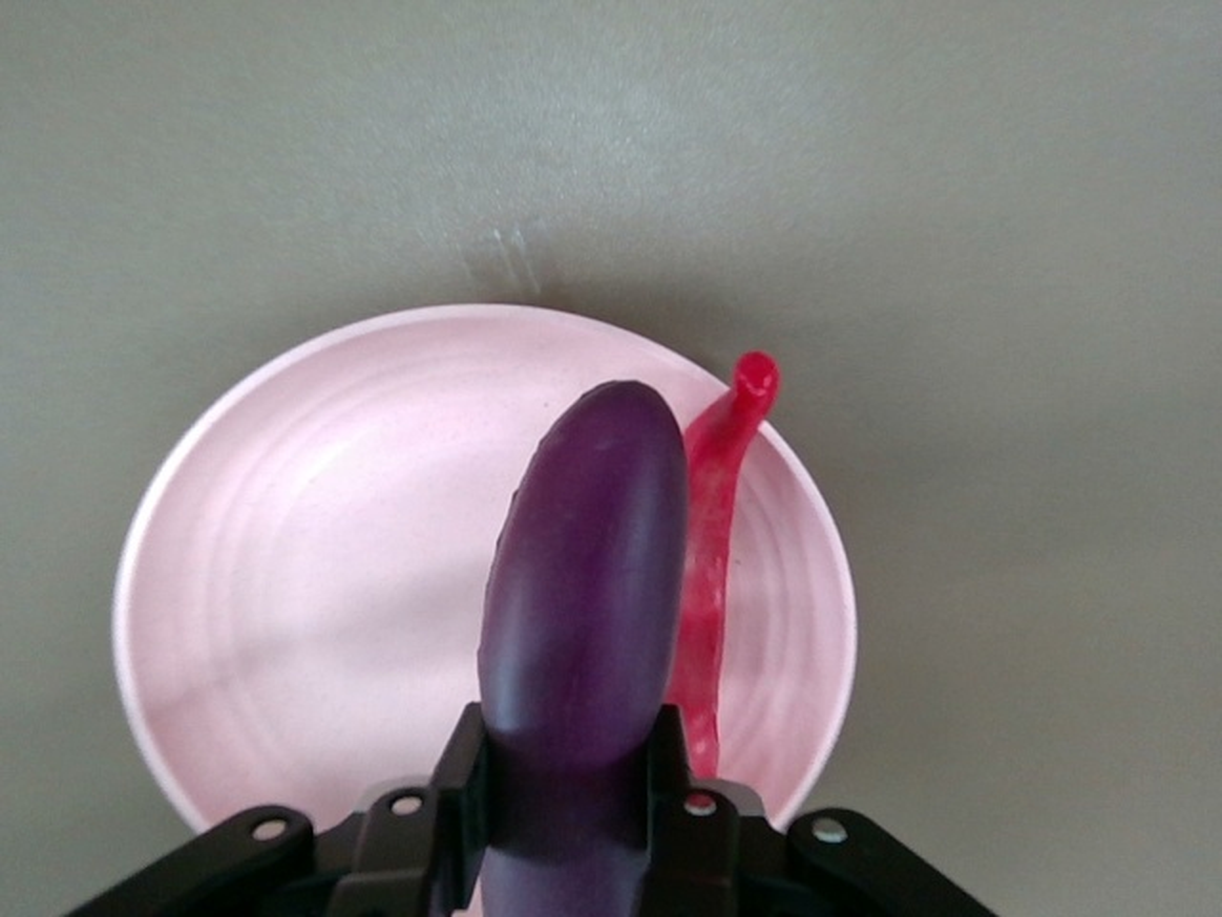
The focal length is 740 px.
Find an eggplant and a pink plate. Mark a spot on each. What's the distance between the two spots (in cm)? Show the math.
Eggplant: at (579, 635), depth ~ 13.5 cm
Pink plate: at (308, 553), depth ~ 21.1 cm
Difference across the image ~ 8.2 cm
Depth difference = 21.1 - 13.5 = 7.6 cm
Distance = sqrt(difference across the image**2 + depth difference**2) = sqrt(8.2**2 + 7.6**2) = 11.2 cm
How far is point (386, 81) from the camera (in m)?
0.187
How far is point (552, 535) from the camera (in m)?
0.138
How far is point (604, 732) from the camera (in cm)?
13.7
